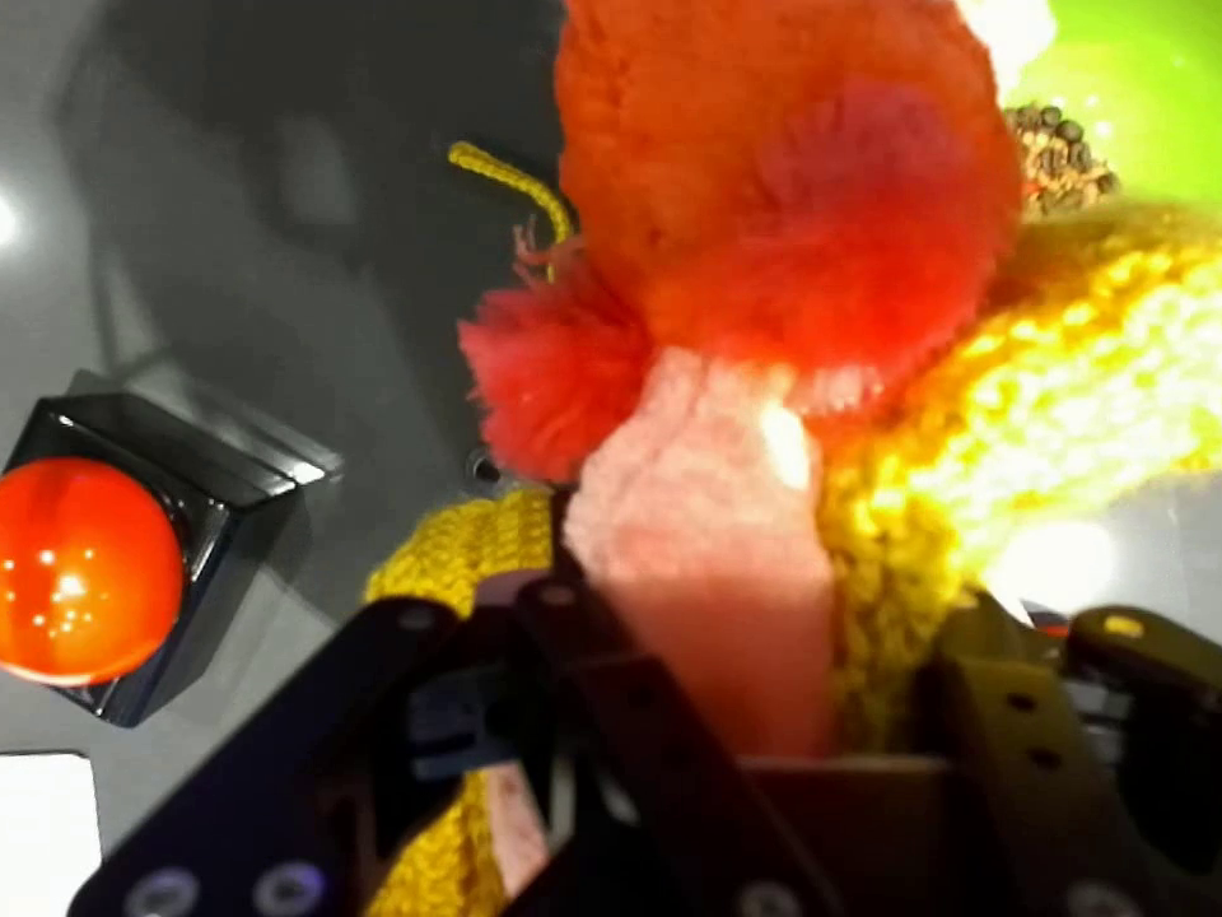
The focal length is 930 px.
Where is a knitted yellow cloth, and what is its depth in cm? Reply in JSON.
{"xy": [1146, 367], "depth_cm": 11.8}
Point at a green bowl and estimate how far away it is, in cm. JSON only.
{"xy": [1203, 84], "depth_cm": 34.9}
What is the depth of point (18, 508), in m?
0.338
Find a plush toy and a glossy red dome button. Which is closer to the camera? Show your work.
Plush toy: pixel (840, 373), depth ≈ 12.5 cm
Glossy red dome button: pixel (65, 555), depth ≈ 33.5 cm
Compare the depths: 12.5 < 33.5
Closer to the camera: plush toy
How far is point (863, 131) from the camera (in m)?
0.126
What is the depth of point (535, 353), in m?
0.148
